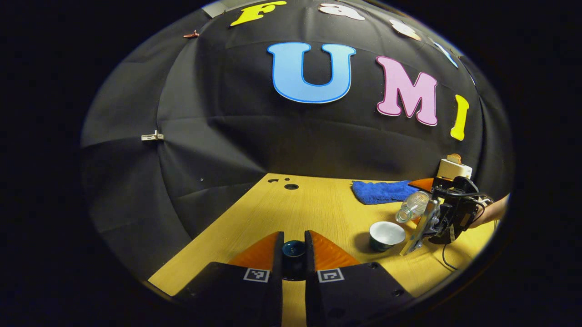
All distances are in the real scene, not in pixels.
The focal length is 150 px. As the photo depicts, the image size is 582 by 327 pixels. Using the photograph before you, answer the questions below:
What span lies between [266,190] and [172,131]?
0.49 meters

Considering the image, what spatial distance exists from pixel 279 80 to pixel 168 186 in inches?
25.76

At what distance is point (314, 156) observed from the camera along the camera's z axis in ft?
1.97

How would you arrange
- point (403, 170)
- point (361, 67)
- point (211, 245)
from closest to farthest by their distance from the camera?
point (211, 245) → point (361, 67) → point (403, 170)

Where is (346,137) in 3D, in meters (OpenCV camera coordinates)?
(0.220, -0.127, 0.534)

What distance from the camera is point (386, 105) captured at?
43.1 cm

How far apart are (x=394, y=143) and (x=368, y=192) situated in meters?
0.27

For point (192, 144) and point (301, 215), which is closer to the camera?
point (301, 215)

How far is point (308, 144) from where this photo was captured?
0.58 m

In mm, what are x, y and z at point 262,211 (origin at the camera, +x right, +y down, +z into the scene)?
(-81, 148, 393)

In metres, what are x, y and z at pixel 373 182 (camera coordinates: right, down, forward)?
(0.380, 0.085, 0.589)

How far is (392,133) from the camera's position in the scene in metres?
0.48

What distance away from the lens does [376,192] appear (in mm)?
446

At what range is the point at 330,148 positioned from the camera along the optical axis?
1.866ft

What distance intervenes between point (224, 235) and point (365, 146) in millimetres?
591

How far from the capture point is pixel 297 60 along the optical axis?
405 millimetres

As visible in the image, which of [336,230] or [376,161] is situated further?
[376,161]

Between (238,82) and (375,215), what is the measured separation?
729mm

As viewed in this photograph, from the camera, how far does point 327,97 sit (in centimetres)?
46.3

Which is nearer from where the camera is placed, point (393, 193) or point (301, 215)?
point (301, 215)

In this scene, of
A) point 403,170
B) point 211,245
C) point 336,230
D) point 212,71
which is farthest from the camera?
point 403,170

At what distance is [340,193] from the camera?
0.52 m

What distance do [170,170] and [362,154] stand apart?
81.0 centimetres
